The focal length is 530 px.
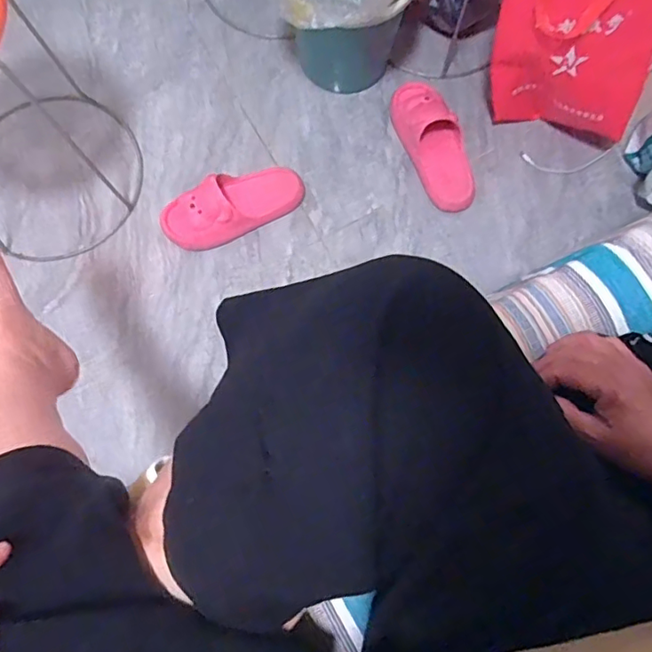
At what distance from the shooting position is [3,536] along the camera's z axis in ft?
1.03

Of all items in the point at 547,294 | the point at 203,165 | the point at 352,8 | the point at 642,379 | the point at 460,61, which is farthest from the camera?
the point at 460,61

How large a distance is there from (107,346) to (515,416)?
82.1cm

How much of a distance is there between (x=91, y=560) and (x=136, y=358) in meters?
0.71

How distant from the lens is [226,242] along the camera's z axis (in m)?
1.02

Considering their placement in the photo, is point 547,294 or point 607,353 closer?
point 607,353

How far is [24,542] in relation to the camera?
308mm

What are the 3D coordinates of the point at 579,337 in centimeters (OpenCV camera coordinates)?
(21.6, 0.9, 45.6)

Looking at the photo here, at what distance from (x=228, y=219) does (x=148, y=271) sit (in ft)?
0.61

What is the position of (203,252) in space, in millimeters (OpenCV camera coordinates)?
(-236, -142, 1033)

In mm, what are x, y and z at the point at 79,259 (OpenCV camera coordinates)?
(-475, -128, 1031)

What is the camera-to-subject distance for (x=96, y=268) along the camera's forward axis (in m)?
1.02

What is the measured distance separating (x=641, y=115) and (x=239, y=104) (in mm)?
832

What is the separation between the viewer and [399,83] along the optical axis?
1.16 meters

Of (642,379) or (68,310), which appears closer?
(642,379)

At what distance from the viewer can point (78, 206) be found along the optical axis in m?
1.07

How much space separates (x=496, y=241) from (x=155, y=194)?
687mm

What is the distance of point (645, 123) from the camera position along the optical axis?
1.07 meters

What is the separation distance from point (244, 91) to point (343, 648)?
1.07 meters

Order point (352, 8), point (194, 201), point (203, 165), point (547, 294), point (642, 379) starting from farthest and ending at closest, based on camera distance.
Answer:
point (203, 165) > point (194, 201) > point (352, 8) > point (547, 294) > point (642, 379)

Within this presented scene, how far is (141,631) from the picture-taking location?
296 millimetres

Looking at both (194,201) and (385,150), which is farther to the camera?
(385,150)

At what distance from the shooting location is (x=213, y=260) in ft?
3.37
